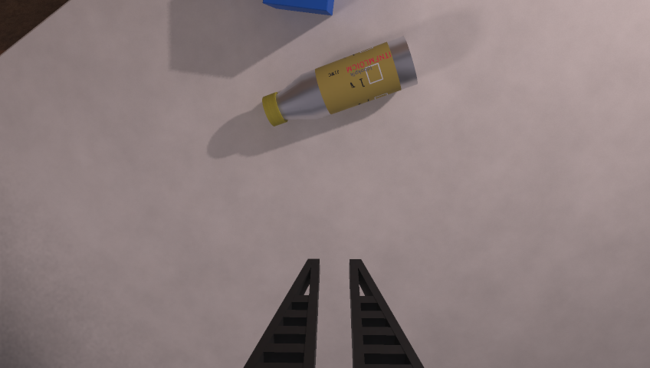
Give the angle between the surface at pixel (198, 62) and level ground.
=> Approx. 0 degrees.
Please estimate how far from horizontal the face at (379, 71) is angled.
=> Approx. 3 degrees.
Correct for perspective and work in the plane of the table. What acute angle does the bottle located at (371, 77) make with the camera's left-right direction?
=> Approx. 20 degrees.
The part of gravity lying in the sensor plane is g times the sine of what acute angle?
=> Approx. 20 degrees.
